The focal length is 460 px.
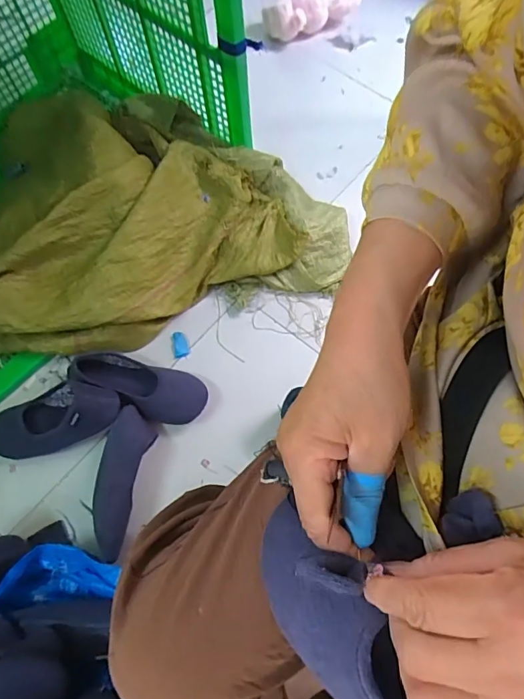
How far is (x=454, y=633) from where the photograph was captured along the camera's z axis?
0.577 feet

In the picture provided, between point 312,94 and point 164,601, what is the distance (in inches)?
46.81

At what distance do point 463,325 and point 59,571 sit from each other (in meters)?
0.694

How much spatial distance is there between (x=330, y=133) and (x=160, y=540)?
3.366ft

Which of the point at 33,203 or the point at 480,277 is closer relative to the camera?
the point at 480,277

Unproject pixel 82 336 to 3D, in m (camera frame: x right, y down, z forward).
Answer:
(-0.328, -0.020, 0.860)

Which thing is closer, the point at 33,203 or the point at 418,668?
the point at 418,668

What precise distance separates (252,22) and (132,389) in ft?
3.492

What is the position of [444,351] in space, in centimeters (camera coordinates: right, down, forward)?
(12.2, 0.3, 30.6)

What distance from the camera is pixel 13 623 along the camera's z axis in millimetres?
618

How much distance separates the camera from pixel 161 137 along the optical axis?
3.120 ft

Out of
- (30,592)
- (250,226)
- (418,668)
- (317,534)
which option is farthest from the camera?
(250,226)

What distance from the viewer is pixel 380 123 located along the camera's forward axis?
1.115m

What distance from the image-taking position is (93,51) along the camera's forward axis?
113.9 centimetres

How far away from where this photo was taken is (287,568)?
0.261m

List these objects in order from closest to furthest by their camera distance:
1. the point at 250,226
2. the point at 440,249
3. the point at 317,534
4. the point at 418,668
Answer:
the point at 418,668 → the point at 317,534 → the point at 440,249 → the point at 250,226

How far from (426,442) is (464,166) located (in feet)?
0.544

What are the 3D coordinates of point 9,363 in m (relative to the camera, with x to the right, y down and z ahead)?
(-0.471, 0.029, 0.876)

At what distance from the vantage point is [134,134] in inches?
37.90

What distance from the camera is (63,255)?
2.802 feet

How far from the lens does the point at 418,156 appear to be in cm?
27.9

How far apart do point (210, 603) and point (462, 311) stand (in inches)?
10.00

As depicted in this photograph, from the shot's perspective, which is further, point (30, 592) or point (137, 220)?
point (137, 220)
